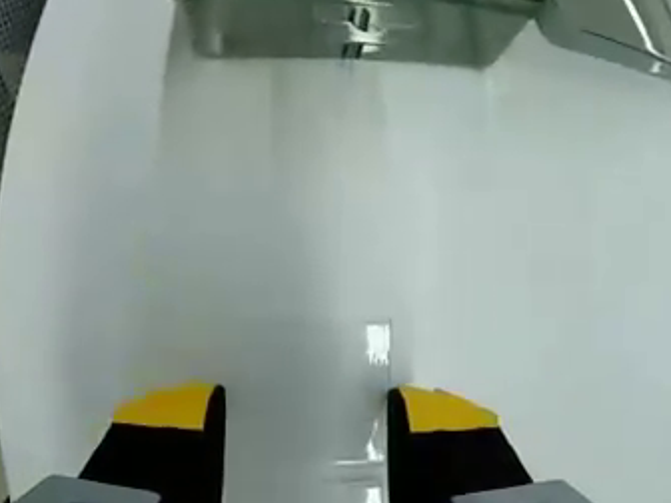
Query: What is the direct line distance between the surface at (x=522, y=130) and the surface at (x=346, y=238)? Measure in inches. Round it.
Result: about 3 inches
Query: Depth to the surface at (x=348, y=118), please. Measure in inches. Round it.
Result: about 5 inches
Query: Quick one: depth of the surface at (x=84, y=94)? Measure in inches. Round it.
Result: about 5 inches
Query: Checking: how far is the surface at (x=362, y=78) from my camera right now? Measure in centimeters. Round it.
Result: about 14 centimeters
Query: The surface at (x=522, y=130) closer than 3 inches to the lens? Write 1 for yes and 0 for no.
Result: 0
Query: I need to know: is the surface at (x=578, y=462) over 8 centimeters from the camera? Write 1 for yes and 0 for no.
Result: 1
